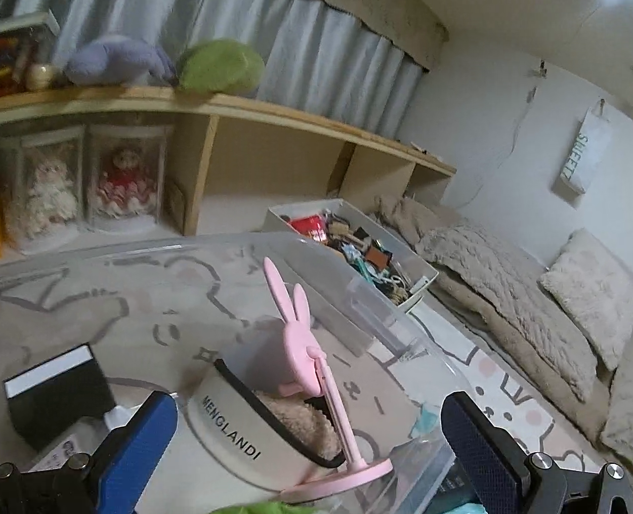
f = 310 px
Prompt: depth of pixel column 132, row 104
Response: 36.9 centimeters

Prompt: What is the distance between the camera and pixel column 148, row 327?
Response: 39.0 centimeters

Prompt: For this image, determine the depth of pixel column 404, row 89.
Response: 118.4 centimeters

